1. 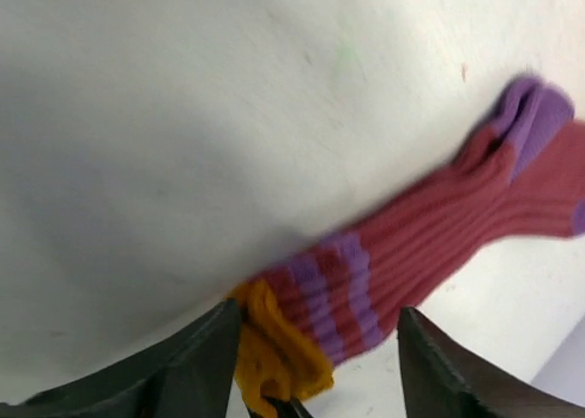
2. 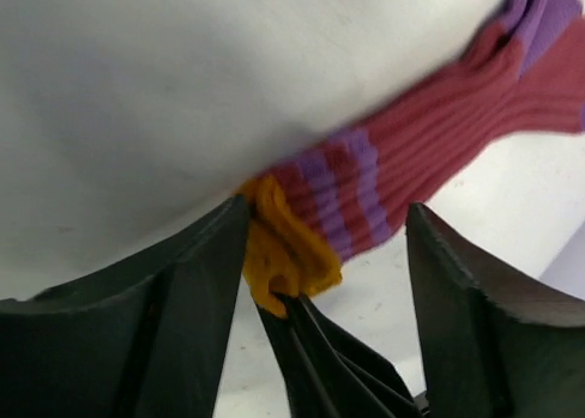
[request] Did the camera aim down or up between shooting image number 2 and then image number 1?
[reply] up
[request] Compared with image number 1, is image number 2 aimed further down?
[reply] yes
